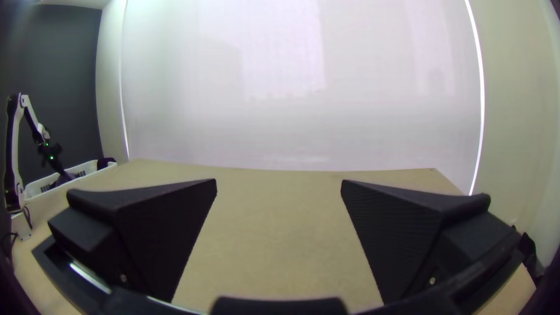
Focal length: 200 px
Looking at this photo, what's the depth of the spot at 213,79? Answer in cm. 74.9 centimetres
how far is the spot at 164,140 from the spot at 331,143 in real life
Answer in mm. 792 millimetres
